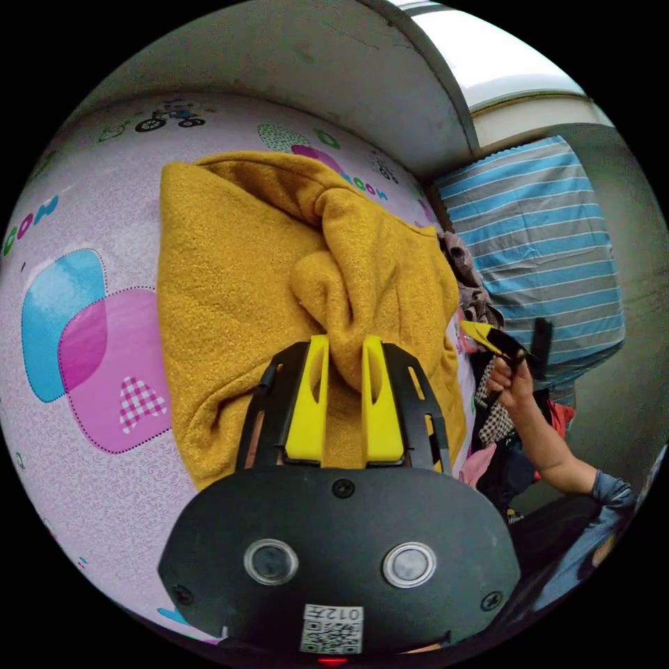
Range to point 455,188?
0.818 m.
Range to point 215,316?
0.140 m.
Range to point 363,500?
0.044 m.
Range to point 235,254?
0.157 m.
